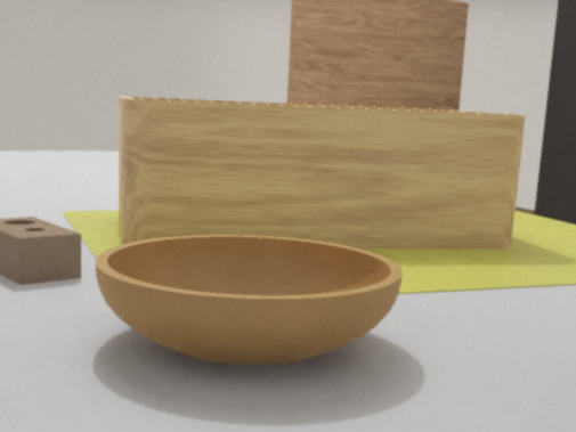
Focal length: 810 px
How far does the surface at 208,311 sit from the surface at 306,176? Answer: approx. 270 millimeters
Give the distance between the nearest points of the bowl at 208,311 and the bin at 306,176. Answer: approx. 136 millimeters
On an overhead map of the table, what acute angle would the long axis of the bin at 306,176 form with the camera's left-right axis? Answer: approx. 13 degrees
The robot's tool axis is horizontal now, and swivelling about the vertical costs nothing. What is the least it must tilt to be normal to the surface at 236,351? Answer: approx. 51 degrees
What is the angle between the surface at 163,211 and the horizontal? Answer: approx. 90 degrees
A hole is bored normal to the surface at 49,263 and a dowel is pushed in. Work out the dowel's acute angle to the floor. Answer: approx. 0 degrees
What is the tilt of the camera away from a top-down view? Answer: approx. 82 degrees
